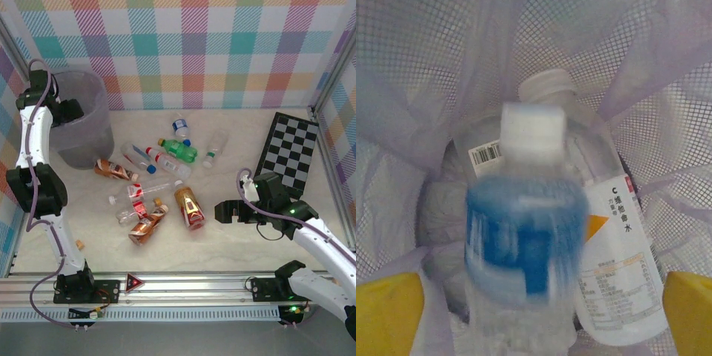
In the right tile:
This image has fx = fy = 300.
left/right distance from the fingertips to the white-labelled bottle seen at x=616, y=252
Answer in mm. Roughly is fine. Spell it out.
forty-three millimetres to the right
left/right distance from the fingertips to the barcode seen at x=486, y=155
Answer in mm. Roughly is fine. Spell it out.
forty-three millimetres to the left
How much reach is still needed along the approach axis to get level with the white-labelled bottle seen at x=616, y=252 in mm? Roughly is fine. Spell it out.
sixty-five millimetres
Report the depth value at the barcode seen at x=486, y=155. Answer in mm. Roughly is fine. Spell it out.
two hundred thirty-two millimetres
